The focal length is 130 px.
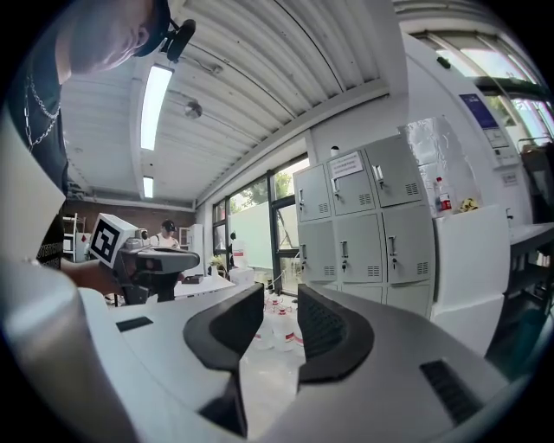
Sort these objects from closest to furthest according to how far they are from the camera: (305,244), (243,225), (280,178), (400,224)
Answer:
1. (400,224)
2. (305,244)
3. (280,178)
4. (243,225)

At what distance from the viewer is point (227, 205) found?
3.585m

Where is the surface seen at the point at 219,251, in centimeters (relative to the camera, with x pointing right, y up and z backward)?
(-184.9, -95.4, -384.2)

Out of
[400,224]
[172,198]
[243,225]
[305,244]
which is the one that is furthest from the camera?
[172,198]

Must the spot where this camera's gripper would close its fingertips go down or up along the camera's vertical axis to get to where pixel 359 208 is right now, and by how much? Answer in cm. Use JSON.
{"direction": "up", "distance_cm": 13.1}

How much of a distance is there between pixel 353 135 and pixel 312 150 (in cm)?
51.8

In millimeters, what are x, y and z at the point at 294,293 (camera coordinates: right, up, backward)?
(256, -1141, -1885)

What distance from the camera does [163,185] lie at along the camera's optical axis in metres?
2.962

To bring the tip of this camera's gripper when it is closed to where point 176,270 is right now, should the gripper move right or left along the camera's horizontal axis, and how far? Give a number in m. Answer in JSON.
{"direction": "left", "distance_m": 0.167}

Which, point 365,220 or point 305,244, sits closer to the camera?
point 365,220

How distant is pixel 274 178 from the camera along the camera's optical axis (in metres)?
2.444

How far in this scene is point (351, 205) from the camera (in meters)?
0.801

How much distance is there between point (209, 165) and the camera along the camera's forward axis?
2582 mm

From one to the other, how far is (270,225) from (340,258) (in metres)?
1.565

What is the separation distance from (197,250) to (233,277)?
248.4 cm

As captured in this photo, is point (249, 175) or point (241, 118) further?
point (249, 175)

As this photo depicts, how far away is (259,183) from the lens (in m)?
2.742

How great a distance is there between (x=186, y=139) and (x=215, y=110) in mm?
790

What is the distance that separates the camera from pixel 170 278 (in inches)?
7.28

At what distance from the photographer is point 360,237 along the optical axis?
0.745m

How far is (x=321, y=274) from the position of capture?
87.1 centimetres

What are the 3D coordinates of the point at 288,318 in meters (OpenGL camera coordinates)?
(0.109, -1.039, -1.195)

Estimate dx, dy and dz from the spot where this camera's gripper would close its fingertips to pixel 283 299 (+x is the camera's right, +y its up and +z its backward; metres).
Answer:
(0.084, -1.146, -1.704)

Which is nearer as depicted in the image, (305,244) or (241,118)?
(305,244)

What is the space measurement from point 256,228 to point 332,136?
82.06 inches

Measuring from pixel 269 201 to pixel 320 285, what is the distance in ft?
5.721

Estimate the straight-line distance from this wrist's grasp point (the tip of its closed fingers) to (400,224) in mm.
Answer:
839
